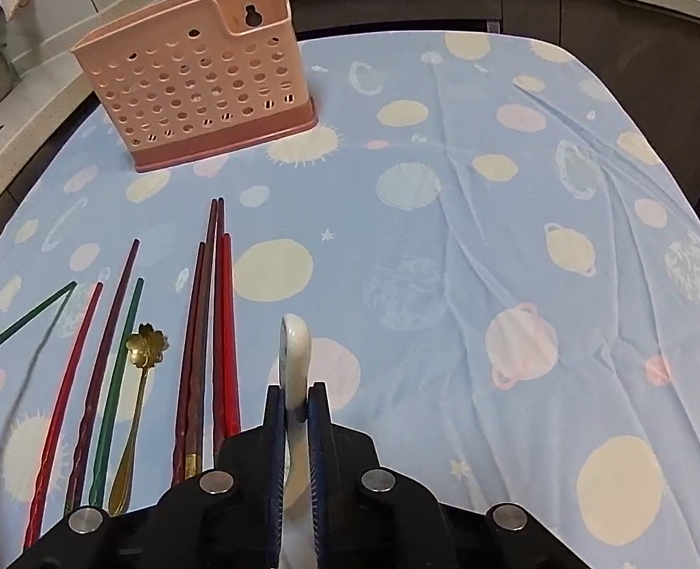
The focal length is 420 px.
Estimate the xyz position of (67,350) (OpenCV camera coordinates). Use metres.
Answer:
(-0.197, 0.046, 0.247)

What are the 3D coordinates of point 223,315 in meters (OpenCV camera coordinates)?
(-0.075, 0.018, 0.245)

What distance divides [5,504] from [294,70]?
0.395 m

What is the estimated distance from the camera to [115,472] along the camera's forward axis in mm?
192

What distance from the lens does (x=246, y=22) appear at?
0.321 m

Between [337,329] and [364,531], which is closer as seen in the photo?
[364,531]

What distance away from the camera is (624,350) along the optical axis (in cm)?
19.7

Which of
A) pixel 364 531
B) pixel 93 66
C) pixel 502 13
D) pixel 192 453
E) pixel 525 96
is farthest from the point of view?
pixel 502 13

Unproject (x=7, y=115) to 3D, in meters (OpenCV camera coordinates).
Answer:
(-0.574, -0.301, 0.507)

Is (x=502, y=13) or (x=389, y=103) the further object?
(x=502, y=13)

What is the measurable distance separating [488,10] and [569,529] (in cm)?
80.1

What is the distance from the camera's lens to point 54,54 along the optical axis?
28.27 inches

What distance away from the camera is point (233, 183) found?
327 mm

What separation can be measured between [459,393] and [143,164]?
0.348m

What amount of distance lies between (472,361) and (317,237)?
129 mm

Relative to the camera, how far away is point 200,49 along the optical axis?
284mm

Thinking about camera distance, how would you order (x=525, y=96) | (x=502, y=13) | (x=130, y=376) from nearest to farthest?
(x=130, y=376) < (x=525, y=96) < (x=502, y=13)

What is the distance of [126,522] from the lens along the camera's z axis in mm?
58

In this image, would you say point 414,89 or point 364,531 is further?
point 414,89

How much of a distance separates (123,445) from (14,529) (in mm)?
105

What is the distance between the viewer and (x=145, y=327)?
23.7cm

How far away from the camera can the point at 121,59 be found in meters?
0.273

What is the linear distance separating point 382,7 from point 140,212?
0.617 metres
